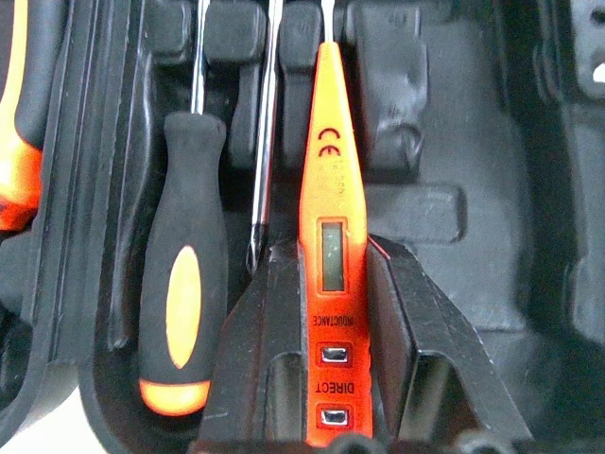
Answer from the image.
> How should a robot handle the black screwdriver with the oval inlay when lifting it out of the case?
Grip it firmly around the thick handle and lift it straight up, keeping the shaft clear of the case.
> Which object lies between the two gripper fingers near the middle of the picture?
An orange voltage tester
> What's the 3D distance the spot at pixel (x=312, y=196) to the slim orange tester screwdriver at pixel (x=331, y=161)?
About 1.0 cm.
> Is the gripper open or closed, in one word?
Closed
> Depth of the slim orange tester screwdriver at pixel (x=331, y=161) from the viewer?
About 9.3 cm.
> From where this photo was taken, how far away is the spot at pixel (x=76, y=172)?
About 9.9 cm.
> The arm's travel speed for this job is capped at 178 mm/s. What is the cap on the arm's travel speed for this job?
178 mm/s
